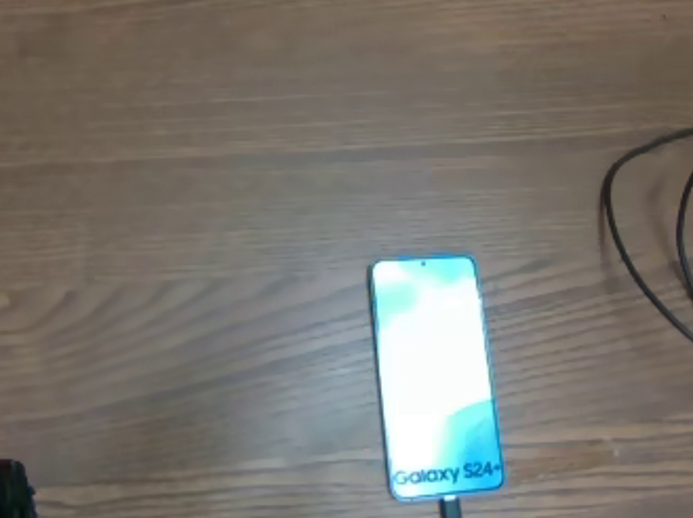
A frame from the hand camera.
Measured across, the phone comes to seven centimetres.
In the real world, the longest dimension of the phone is about sixteen centimetres.
The phone lies at roughly forty-six centimetres from the camera.
